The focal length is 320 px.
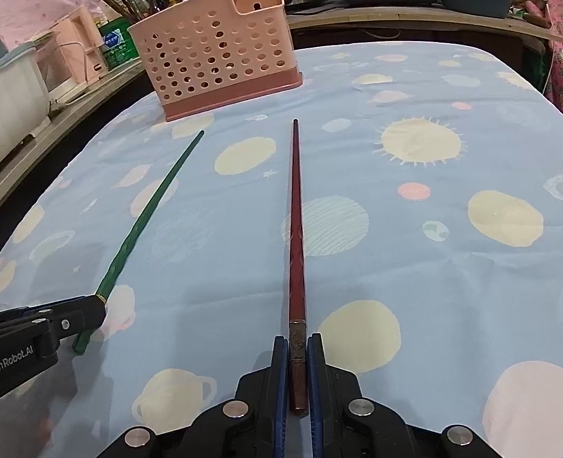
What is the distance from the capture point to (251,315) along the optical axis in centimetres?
14.6

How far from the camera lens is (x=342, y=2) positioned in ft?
3.055

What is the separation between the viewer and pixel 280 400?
0.074m

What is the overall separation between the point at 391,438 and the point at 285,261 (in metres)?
0.115

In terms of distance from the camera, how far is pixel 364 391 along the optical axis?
4.19 inches

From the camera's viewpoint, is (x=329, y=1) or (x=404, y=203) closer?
(x=404, y=203)

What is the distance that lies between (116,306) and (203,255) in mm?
65

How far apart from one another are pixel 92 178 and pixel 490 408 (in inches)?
16.40

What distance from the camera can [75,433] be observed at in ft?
0.383

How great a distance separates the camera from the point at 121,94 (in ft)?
1.952

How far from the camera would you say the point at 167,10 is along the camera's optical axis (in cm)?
28.5

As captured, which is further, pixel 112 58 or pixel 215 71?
pixel 112 58

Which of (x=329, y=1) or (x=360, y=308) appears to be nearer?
(x=360, y=308)

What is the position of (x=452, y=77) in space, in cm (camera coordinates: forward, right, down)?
(29.8, 19.0, -18.1)

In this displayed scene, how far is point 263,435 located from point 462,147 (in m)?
0.220

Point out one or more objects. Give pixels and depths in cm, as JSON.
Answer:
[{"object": "green chopstick", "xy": [142, 221], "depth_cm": 22.9}, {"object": "basket", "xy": [215, 52], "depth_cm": 32.6}, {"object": "dark red chopstick", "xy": [297, 231], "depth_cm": 17.1}]

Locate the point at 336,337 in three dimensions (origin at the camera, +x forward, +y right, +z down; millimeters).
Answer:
(126, 23, 45)

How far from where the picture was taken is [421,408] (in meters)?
0.095
